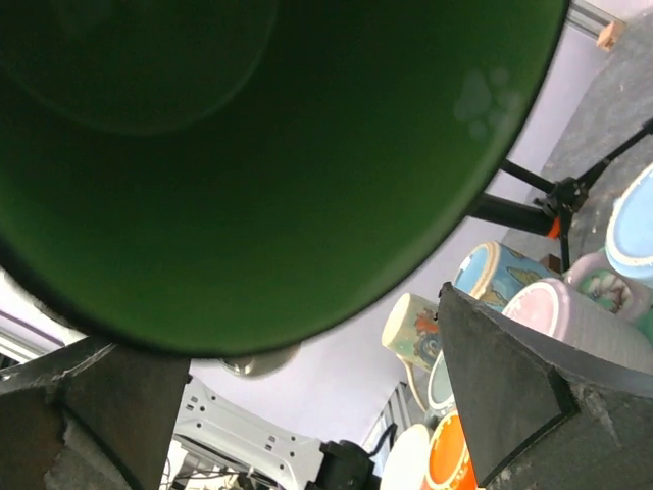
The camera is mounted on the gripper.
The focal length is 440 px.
Input: Which side edge of the frame is the handle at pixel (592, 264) farthest from: left or right?
A. left
B. right
Output: A
Input: After a vertical cut through the gripper's center, which piece, right or left, should I keep to hold on to the handle?
A. right
B. left
Output: A
Input: If one arm comes in from the left edge of the photo and another from the right, which arm is farther from the mug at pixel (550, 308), left or right?
A. left
B. right
Output: A
Input: With the camera's leftward direction counted as positive, is the sideways correction the gripper needs to line up with the mug positive or negative?
A. positive
B. negative
Output: B
